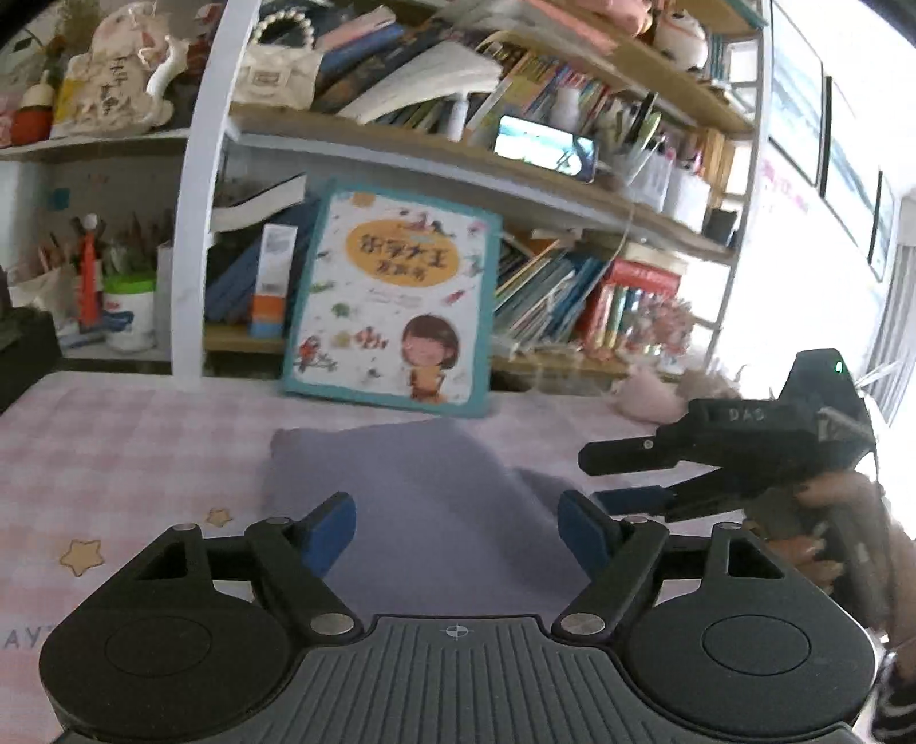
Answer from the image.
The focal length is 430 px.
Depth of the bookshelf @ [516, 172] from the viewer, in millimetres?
Roughly 524 millimetres.

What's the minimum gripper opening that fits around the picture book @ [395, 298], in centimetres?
About 23.8 centimetres across.

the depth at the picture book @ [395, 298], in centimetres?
Somewhere near 49.0 centimetres.

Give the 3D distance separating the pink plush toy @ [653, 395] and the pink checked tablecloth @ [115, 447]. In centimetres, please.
About 67.1 centimetres apart.

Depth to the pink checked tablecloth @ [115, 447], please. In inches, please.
Approximately 11.0 inches.

